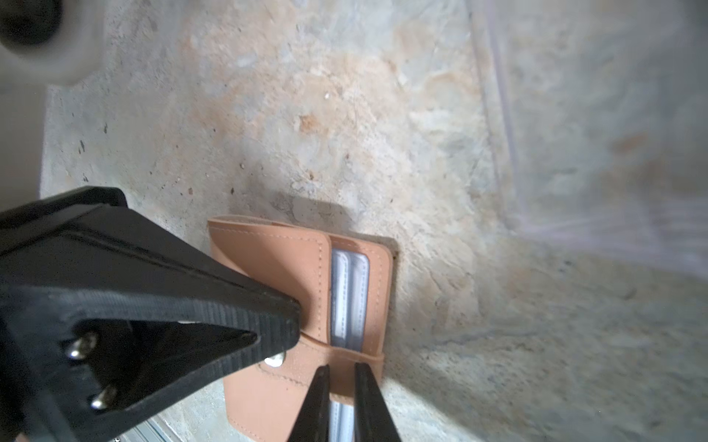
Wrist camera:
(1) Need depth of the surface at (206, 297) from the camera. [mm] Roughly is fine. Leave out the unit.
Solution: 80
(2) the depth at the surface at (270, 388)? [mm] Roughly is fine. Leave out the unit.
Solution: 119
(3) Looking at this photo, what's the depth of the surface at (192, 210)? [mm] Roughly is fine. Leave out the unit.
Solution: 148
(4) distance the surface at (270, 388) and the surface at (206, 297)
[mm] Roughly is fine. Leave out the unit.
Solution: 63
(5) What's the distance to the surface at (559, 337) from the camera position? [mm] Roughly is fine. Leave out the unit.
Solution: 73
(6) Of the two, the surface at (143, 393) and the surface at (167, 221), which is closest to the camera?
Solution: surface at (143, 393)
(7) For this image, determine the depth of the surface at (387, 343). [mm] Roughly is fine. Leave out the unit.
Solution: 101
